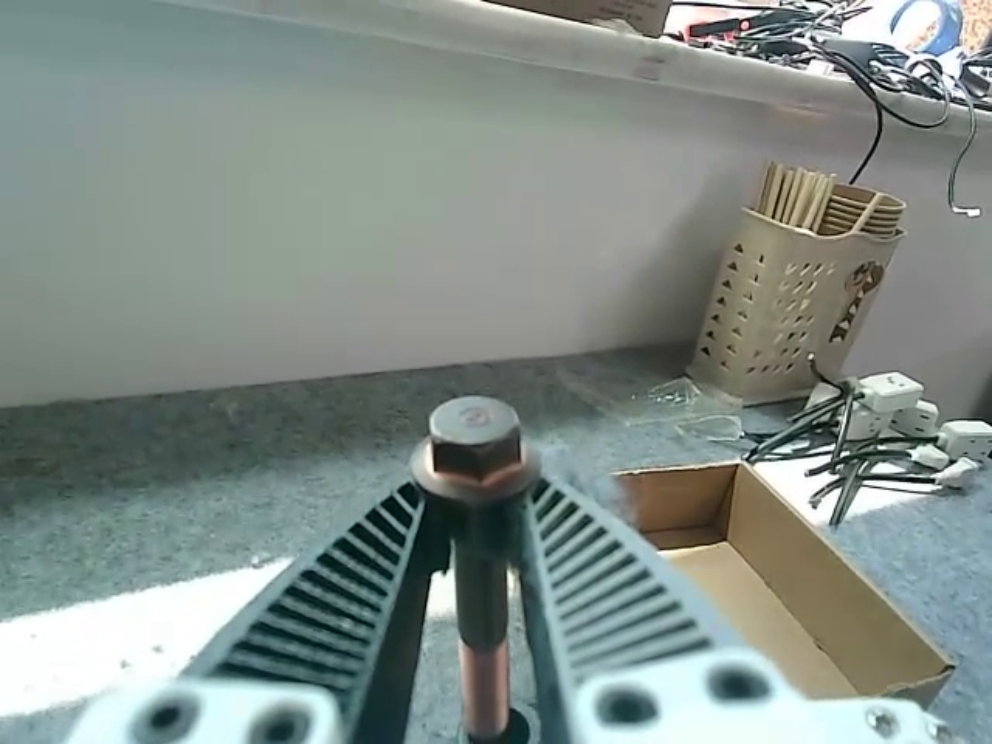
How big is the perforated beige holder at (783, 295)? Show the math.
Actual span ≈ 15.3 cm
Edges: (746, 404), (818, 236)
Span in pixels = √((818 - 746)² + (404 - 236)²) = 183 px
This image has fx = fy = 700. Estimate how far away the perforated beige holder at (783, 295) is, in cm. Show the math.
Distance = focal length × actual span / span in pixels = 700 × 15.3 / 183 = 58.5 cm
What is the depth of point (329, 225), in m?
0.472
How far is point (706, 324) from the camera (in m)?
0.638
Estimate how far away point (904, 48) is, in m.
0.724
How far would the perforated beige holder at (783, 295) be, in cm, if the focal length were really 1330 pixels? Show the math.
Distance = focal length × actual span / span in pixels = 1330 × 15.3 / 183 = 111.2 cm
